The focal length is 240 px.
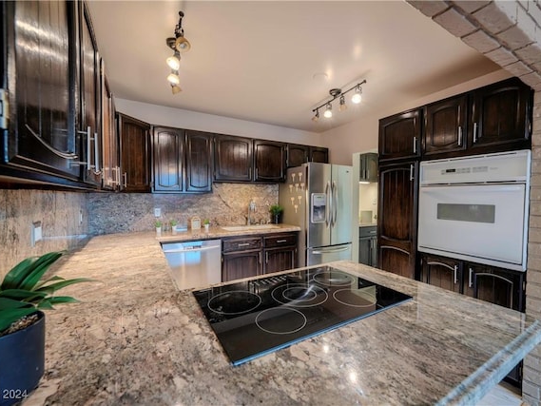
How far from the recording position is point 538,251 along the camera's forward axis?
1502mm

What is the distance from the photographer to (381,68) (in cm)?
213

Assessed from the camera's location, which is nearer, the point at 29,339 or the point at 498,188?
the point at 29,339

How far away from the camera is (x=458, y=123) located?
1.94m

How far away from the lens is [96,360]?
0.63 m

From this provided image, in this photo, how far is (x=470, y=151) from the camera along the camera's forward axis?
187 centimetres

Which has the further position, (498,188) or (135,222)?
(135,222)

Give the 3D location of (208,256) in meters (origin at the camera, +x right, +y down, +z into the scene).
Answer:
(-0.72, 0.63, 2.86)

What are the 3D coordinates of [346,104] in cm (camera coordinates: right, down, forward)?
(96, -124, 298)

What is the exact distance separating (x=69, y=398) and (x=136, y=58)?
237 centimetres

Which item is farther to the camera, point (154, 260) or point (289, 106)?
point (289, 106)

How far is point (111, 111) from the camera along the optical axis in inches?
76.6

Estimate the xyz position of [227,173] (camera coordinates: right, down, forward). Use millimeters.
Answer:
(-584, -408, 3344)

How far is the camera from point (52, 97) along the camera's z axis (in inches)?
24.8

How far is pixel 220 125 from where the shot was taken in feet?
11.7

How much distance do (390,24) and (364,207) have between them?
3.31 meters

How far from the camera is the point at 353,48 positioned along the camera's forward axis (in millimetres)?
1845

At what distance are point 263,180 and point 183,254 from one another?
5.00 feet

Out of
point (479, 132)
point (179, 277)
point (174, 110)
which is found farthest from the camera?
point (174, 110)

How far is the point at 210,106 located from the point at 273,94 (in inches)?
35.4

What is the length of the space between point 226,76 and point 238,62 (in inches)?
11.4

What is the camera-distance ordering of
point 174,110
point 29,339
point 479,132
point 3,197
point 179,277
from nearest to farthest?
point 29,339 → point 3,197 → point 479,132 → point 179,277 → point 174,110

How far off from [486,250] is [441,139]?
97 centimetres
